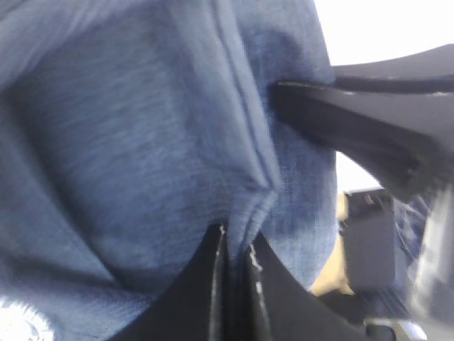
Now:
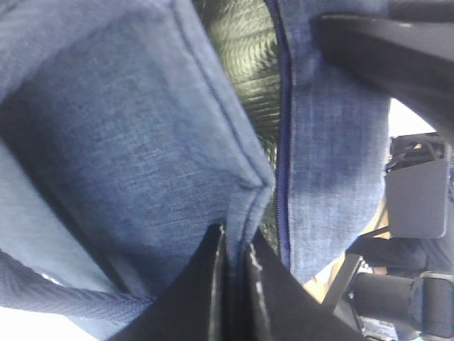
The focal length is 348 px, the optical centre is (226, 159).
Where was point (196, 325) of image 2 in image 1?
on the gripper
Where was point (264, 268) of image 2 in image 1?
on the gripper
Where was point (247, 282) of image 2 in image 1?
on the gripper
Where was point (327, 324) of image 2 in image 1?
on the gripper
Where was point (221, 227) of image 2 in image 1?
moved
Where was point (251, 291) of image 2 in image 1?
on the gripper
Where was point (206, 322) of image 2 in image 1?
on the gripper
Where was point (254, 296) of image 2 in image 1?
on the gripper
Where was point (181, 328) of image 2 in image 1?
on the gripper
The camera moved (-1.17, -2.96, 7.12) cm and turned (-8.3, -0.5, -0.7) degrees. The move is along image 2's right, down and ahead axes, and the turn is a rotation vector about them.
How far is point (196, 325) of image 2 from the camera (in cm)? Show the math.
Same point in image 1: it moves with the camera, so can't triangulate
Depth by eye ≈ 6.4 cm
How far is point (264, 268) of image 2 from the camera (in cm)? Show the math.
Same point in image 1: it moves with the camera, so can't triangulate
Depth by eye ≈ 8.8 cm
